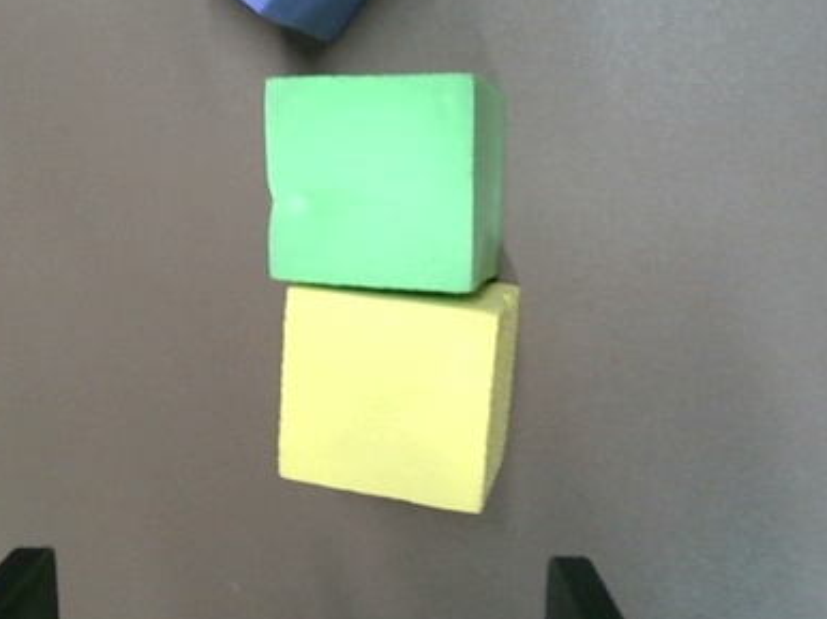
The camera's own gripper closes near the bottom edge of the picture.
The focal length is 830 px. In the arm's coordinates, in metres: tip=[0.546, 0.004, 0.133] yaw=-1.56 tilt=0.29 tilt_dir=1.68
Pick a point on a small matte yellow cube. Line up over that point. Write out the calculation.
Small matte yellow cube: pixel (395, 375)
Where the gripper would land: (400, 463)
Error right in the picture ≈ -0.001 m
Error up in the picture ≈ 0.026 m
Picture right, in the arm's axes = (cos(yaw), sin(yaw)) = (cos(-1.56), sin(-1.56)) = (0.011, -1.000)
Picture up, in the arm's axes = (-sin(yaw), cos(yaw)) = (1.000, 0.011)
Move = error right · picture right + error up · picture up = -0.001 · (0.011, -1.000) + 0.026 · (1.000, 0.011) = (0.026, 0.001) m
New position = tip + move = (0.546, 0.004) + (0.026, 0.001) = (0.572, 0.005) m
Distance to move = √(0.026² + 0.001²) = 0.026 m
Lined up already (within 0.02 m)? 0.026 ≥ 0.02, so no
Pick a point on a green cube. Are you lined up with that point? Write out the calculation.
Green cube: pixel (384, 161)
Where the gripper would land: (400, 463)
Error right in the picture ≈ -0.003 m
Error up in the picture ≈ 0.087 m
Picture right, in the arm's axes = (cos(yaw), sin(yaw)) = (cos(-1.56), sin(-1.56)) = (0.011, -1.000)
Picture up, in the arm's axes = (-sin(yaw), cos(yaw)) = (1.000, 0.011)
Move = error right · picture right + error up · picture up = -0.003 · (0.011, -1.000) + 0.087 · (1.000, 0.011) = (0.087, 0.004) m
New position = tip + move = (0.546, 0.004) + (0.087, 0.004) = (0.633, 0.008) m
Distance to move = √(0.087² + 0.004²) = 0.087 m
Lined up (within 0.02 m)? 0.087 ≥ 0.02, so no
